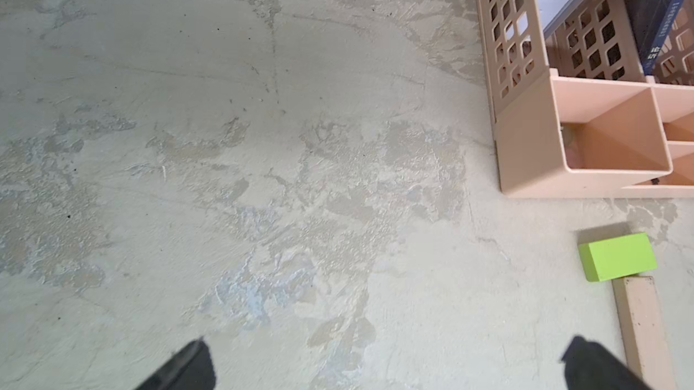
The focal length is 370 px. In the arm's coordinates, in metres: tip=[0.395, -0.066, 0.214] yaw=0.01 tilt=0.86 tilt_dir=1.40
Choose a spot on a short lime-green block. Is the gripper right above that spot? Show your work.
Short lime-green block: at (621, 257)
Where the gripper would land: (347, 326)
Error right in the image ≈ 0.225 m
Error up in the image ≈ 0.049 m
Image right, in the arm's axes = (cos(yaw), sin(yaw)) = (cos(0.01), sin(0.01)) = (1.000, 0.010)
Image up, in the arm's axes = (-sin(yaw), cos(yaw)) = (-0.010, 1.000)
Move = error right · image right + error up · image up = 0.225 · (1.000, 0.010) + 0.049 · (-0.010, 1.000) = (0.225, 0.051) m
Goal = tip + move = (0.395, -0.066) + (0.225, 0.051) = (0.620, -0.015) m
Length of the move = √(0.225² + 0.051²) = 0.231 m
Lined up (within 0.02 m)? 0.231 ≥ 0.02, so no
